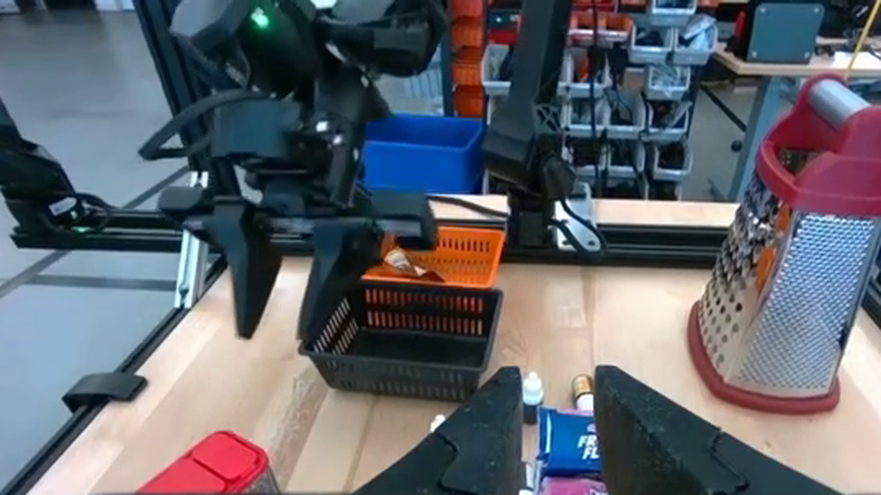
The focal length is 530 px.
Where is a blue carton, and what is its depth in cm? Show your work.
Pixel: (569, 451)
Endpoints: (568, 412), (568, 474)
Span in the image = 474 − 412 = 62 px
Real span ≈ 3.2 cm
Distance from the camera = focal length × real span / span in the image = 530 × 3.2 / 62 = 27.4 cm
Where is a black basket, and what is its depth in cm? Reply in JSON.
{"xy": [401, 345], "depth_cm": 51.2}
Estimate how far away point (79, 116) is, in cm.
366.9
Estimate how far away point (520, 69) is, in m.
0.54
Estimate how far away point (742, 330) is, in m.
0.43
